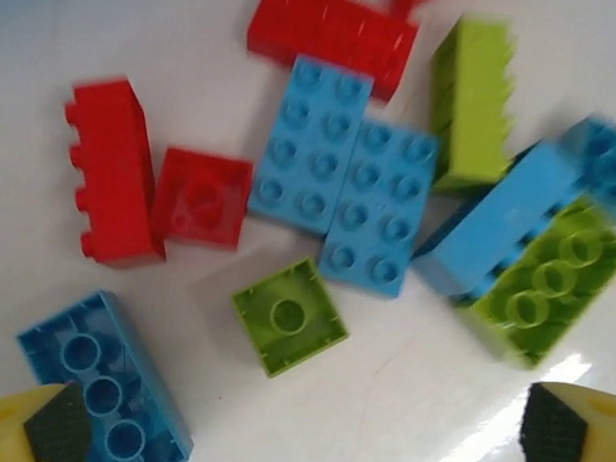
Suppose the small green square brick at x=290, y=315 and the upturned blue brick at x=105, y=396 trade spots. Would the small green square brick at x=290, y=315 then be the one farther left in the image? Yes.
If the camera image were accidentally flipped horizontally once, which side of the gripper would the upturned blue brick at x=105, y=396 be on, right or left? Right.
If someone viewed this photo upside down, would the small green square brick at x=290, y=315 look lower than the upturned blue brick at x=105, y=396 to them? Yes.
